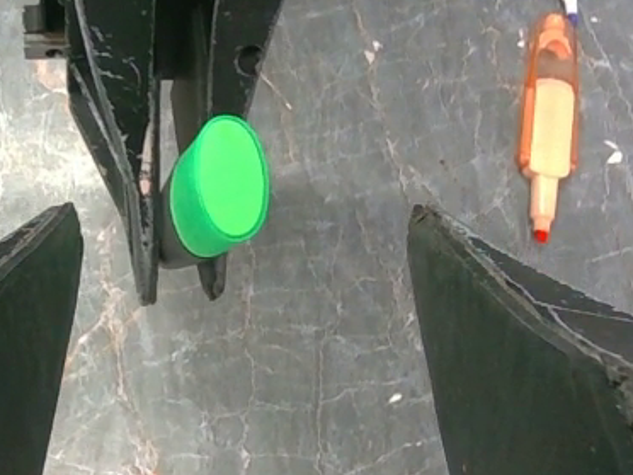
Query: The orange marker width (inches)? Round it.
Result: 1
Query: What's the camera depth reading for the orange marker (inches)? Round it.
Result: 14
